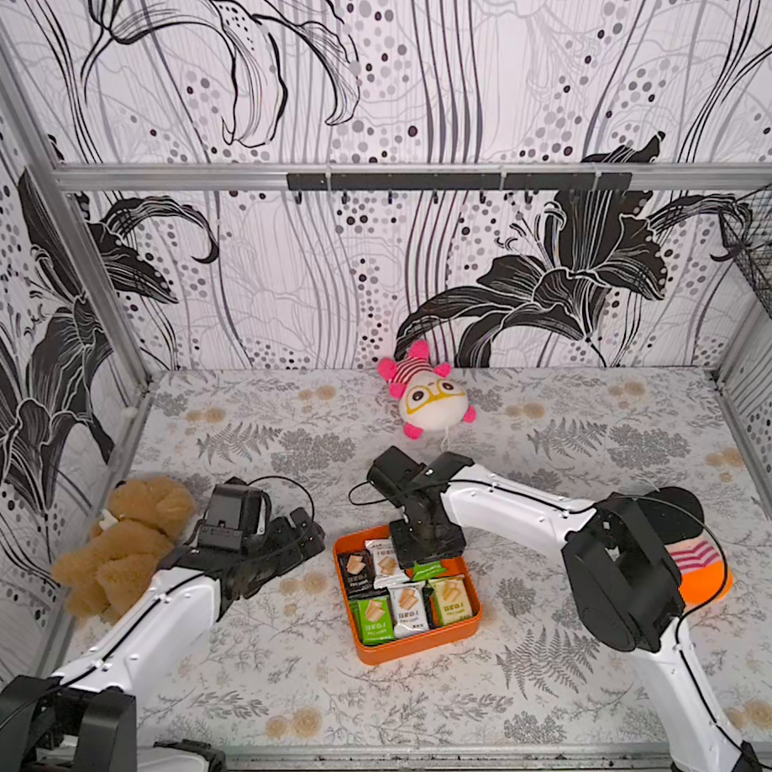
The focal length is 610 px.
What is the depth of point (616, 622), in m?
0.563
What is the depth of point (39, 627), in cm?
95.1
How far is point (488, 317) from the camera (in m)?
1.184
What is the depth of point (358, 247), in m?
1.062
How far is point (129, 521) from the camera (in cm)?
92.5
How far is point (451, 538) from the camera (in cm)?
89.0
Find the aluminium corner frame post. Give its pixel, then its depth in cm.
(74, 234), 99.5 cm
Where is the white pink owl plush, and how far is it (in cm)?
(428, 399), 109.8 cm
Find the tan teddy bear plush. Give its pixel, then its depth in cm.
(146, 512), 93.0 cm
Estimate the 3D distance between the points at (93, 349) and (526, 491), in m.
0.850
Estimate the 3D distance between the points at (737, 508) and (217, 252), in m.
0.989
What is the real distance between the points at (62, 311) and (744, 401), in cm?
126.4
